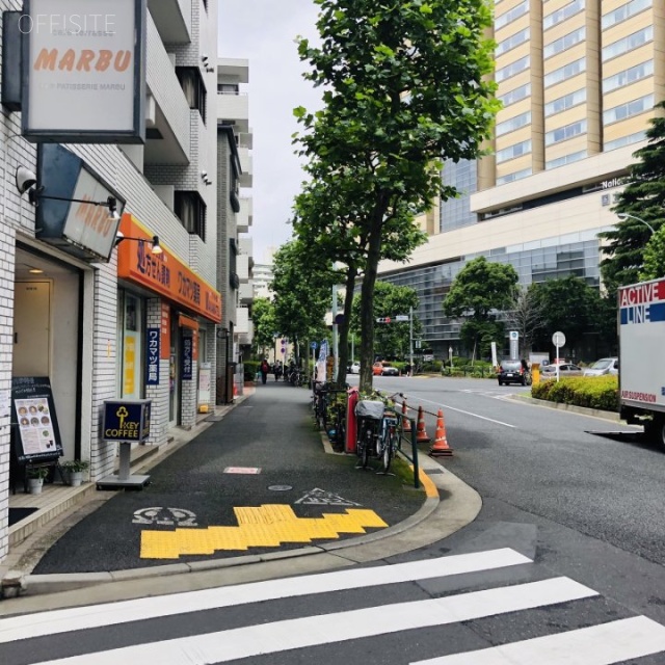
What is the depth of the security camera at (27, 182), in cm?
620.7
